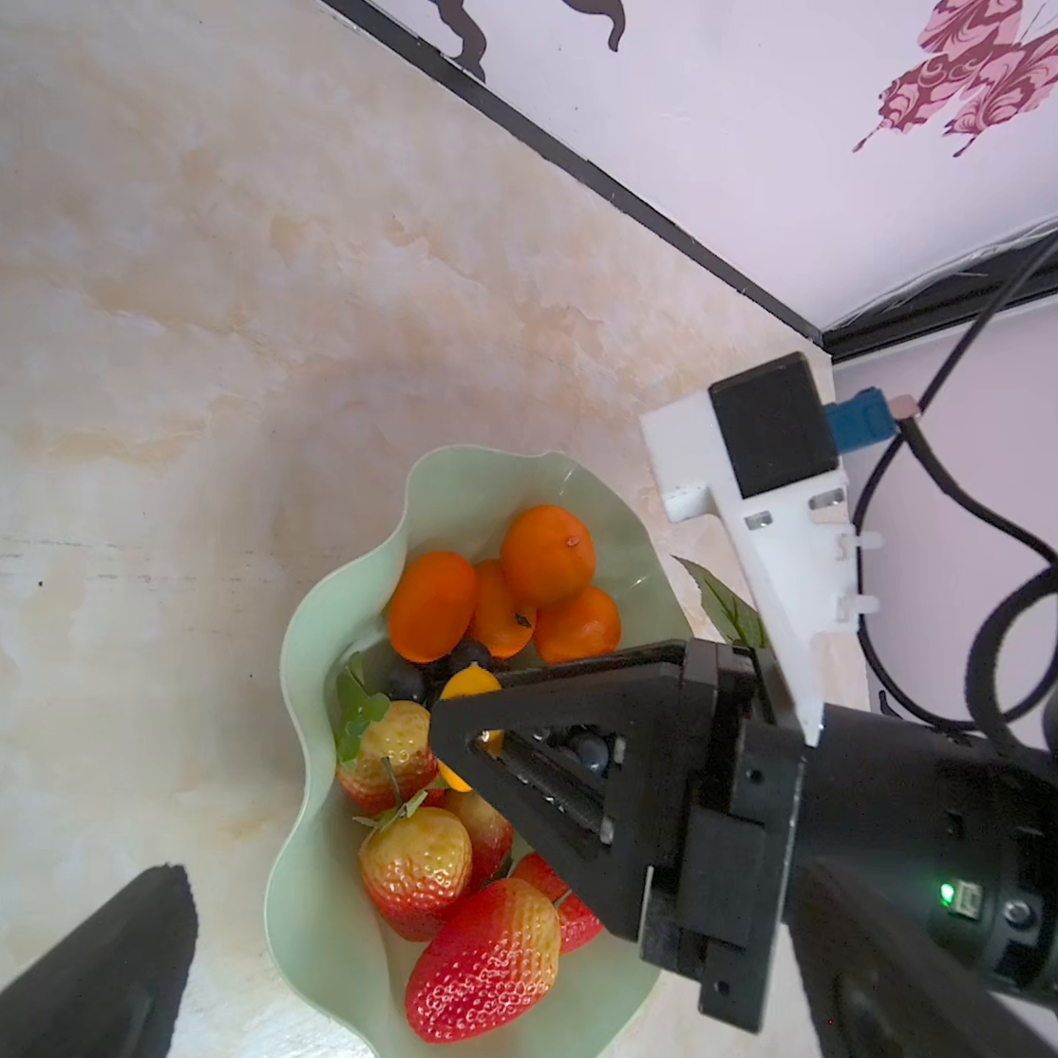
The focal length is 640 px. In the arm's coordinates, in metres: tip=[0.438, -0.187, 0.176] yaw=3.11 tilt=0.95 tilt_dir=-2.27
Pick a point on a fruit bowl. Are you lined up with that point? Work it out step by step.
Fruit bowl: pixel (341, 957)
Going straight down, the gripper lands at: (158, 794)
Offset right in the picture ≈ 0.043 m
Offset up in the picture ≈ -0.044 m
Picture right, in the arm's axes = (cos(yaw), sin(yaw)) = (cos(3.11), sin(3.11)) = (-1.000, 0.032)
Picture up, in the arm's axes = (-sin(yaw), cos(yaw)) = (-0.032, -1.000)
Move = offset right · picture right + offset up · picture up = 0.043 · (-1.000, 0.032) + (-0.044) · (-0.032, -1.000) = (-0.042, 0.045) m
Goal = tip + move = (0.438, -0.187) + (-0.042, 0.045) = (0.396, -0.142) m
Distance to move = √((-0.042)² + 0.045²) = 0.062 m
Lined up (within 0.02 m)? 0.062 ≥ 0.02, so no
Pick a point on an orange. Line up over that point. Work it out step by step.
Orange: pixel (550, 557)
Going straight down, the gripper lands at: (158, 794)
Offset right in the picture ≈ 0.126 m
Offset up in the picture ≈ 0.083 m
Picture right, in the arm's axes = (cos(yaw), sin(yaw)) = (cos(3.11), sin(3.11)) = (-1.000, 0.032)
Picture up, in the arm's axes = (-sin(yaw), cos(yaw)) = (-0.032, -1.000)
Move = offset right · picture right + offset up · picture up = 0.126 · (-1.000, 0.032) + 0.083 · (-0.032, -1.000) = (-0.129, -0.079) m
Goal = tip + move = (0.438, -0.187) + (-0.129, -0.079) = (0.309, -0.266) m
Distance to move = √((-0.129)² + (-0.079)²) = 0.151 m
Lined up before moving (within 0.02 m)? 0.151 ≥ 0.02, so no
